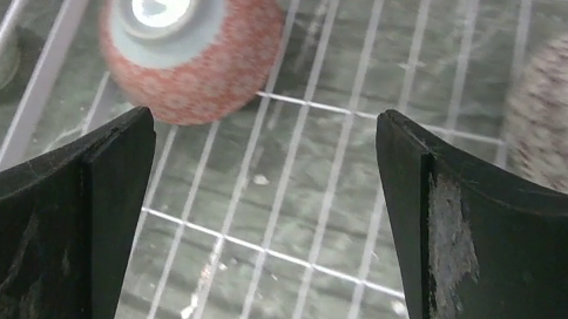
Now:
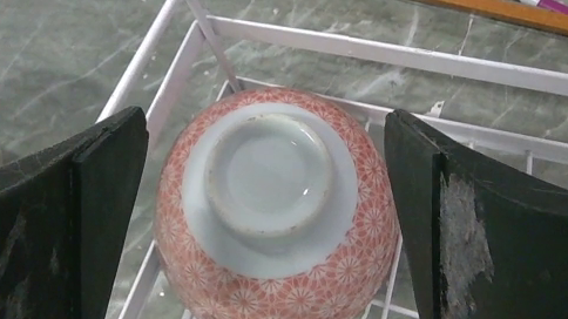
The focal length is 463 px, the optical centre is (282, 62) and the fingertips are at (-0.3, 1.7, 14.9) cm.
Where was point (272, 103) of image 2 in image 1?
out of view
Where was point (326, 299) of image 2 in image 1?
[207, 82]
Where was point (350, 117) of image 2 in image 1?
out of view
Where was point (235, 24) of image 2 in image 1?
out of view
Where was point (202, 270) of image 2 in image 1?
[123, 68]
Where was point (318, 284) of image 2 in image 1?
[197, 70]
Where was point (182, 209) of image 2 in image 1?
[108, 31]
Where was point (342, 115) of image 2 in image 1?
out of view
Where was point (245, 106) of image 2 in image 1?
out of view
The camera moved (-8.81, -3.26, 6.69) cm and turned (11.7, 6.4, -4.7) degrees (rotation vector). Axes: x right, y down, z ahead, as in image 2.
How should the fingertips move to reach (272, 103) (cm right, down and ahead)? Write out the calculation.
In image 1: out of view, so can't triangulate
Estimated depth ≈ 20.0 cm
Right of the camera = (x - centre x) · depth / focal length = (272 - 282) · 20.0 / 463 = -0.4 cm
Down from the camera = (y - centre y) · depth / focal length = (103 - 62) · 20.0 / 463 = 1.8 cm
Offset = (right, down, depth) - fingertips = (-0.4, 1.8, 20.0) - (-0.3, 1.7, 14.9) = (-0.1, 0.1, 5.1) cm
Would closing now pinch that exact spot? no
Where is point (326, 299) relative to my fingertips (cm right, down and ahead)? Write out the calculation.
In image 1: (207, 82)
Lens distortion: small
Without the rotation = (207, 82) rotated by (-11.7, -6.4, 4.7) degrees = (144, 172)
Disparity in x = 144 - 326 = -182 px
Pixels from centre = 144 - 282 = -138 px
Depth = (focal length · move right - pixels from centre · move ahead) / disparity = (463 · (-8.81) - (-138) · 6.69) / (-182) = (-4079.03 - (-923.22)) / (-182) = -3155.81 / (-182) = 17.3 cm
Right of the camera = (x - centre x) · depth / focal length = (326 - 282) · 17.3 / 463 = 1.6 cm
Down from the camera = (y - centre y) · depth / focal length = (299 - 62) · 17.3 / 463 = 8.9 cm
Offset = (right, down, depth) - fingertips = (1.6, 8.9, 17.3) - (-0.3, 1.7, 14.9) = (1.9, 7.2, 2.4) cm
Would closing now pinch that exact spot? no
